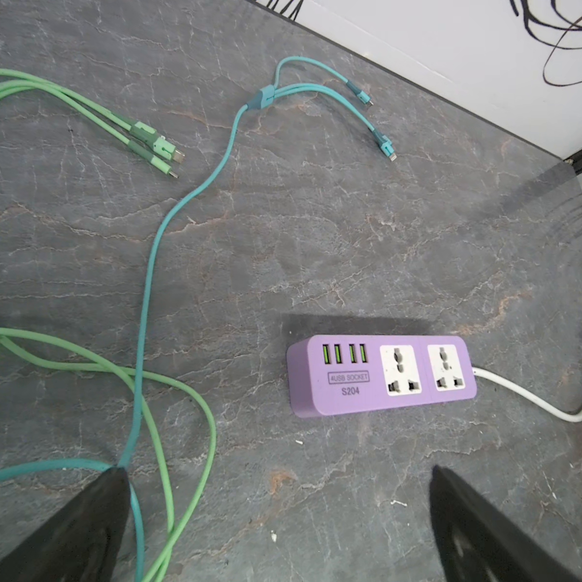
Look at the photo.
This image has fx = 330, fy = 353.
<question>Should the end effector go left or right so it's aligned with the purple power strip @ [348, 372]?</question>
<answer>right</answer>
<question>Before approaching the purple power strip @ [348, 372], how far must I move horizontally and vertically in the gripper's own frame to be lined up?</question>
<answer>right 5.0 centimetres and down 5.6 centimetres</answer>
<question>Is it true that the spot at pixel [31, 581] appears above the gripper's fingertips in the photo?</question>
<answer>no</answer>
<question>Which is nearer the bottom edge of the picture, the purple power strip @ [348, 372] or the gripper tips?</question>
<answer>the gripper tips</answer>
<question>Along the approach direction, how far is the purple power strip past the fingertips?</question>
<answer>11.4 centimetres</answer>
